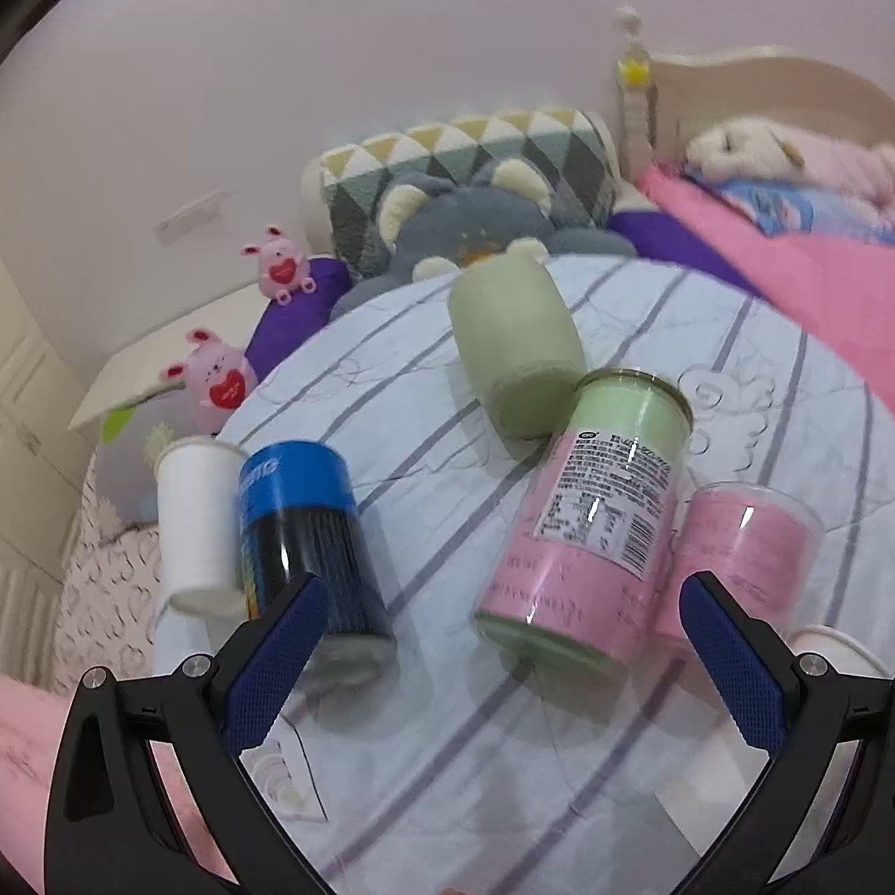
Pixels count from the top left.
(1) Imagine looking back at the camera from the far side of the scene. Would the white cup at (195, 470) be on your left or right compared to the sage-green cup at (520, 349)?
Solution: right
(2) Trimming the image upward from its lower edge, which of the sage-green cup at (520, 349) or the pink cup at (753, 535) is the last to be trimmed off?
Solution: the sage-green cup
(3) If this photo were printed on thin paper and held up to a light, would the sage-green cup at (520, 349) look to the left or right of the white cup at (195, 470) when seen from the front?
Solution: right
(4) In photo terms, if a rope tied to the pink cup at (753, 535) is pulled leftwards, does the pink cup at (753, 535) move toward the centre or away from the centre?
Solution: toward the centre
